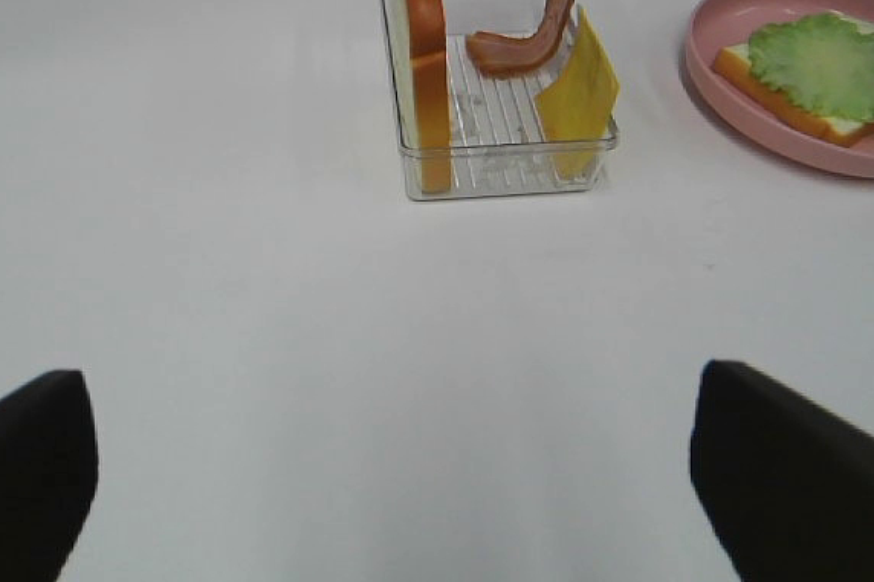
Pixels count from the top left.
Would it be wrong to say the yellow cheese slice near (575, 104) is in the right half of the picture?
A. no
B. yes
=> A. no
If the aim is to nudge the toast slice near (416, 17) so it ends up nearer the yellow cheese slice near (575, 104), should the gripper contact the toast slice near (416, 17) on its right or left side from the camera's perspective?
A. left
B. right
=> A. left
